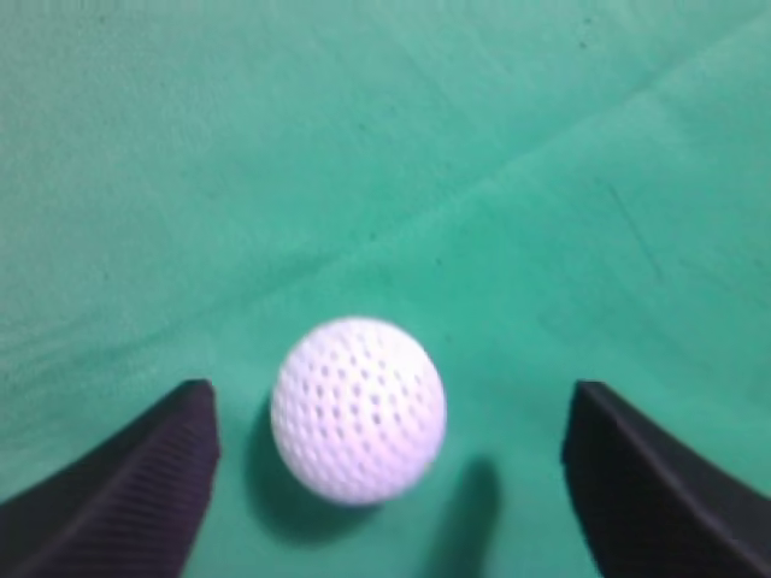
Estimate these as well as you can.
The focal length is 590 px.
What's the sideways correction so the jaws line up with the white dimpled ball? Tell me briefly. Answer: 0.8 centimeters to the left to line up with the white dimpled ball.
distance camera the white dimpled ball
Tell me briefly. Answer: 12.2 centimeters from the camera.
